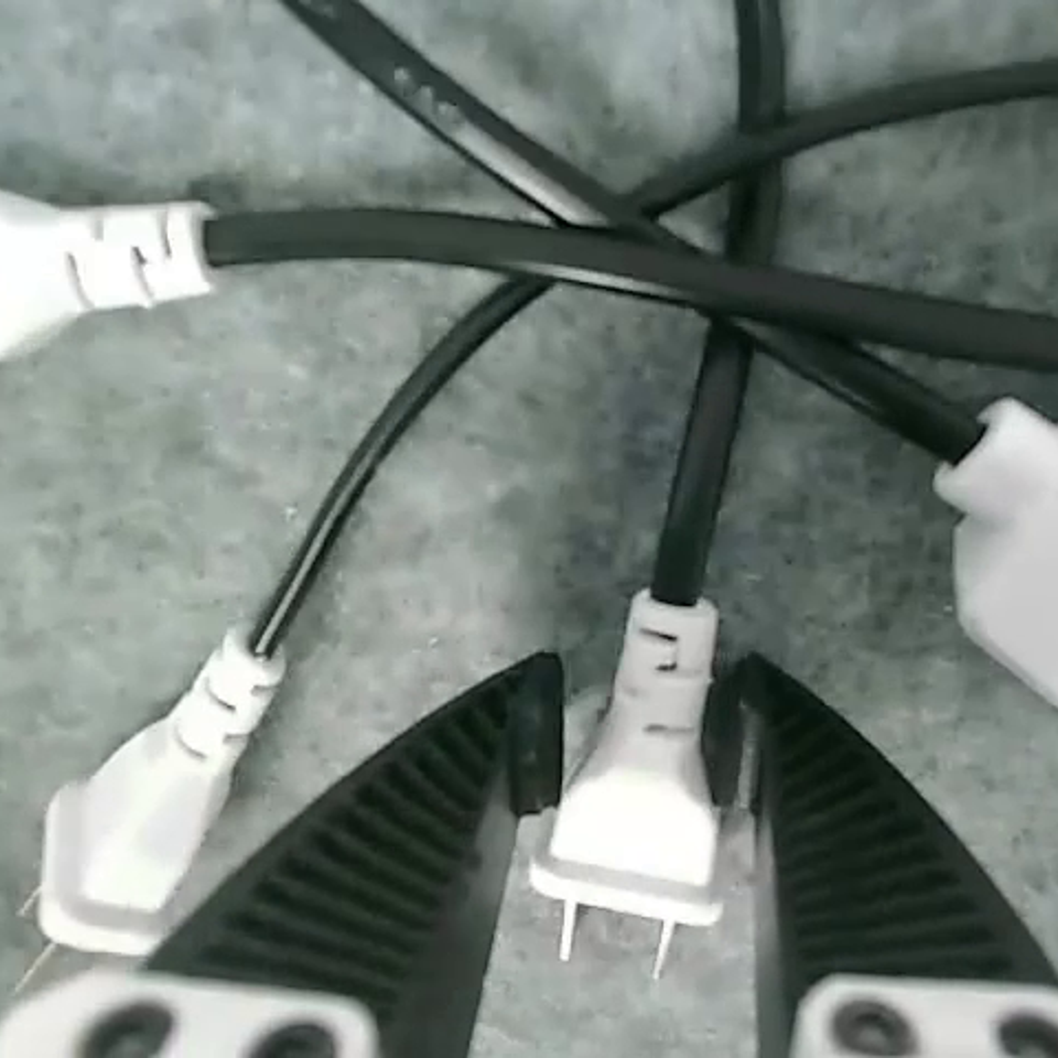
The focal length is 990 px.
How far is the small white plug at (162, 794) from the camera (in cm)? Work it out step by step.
Physical size ≈ 1.4 cm
Opposite edges: (101, 767), (215, 819)
Size in pixels = sqrt((215 - 101)^2 + (819 - 767)^2) = 125 px
Distance = focal length * physical size / size in pixels = 990 * 1.4 / 125 = 11.1 cm
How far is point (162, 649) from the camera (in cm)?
12.5
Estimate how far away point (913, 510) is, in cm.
11.3
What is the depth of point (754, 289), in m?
0.092
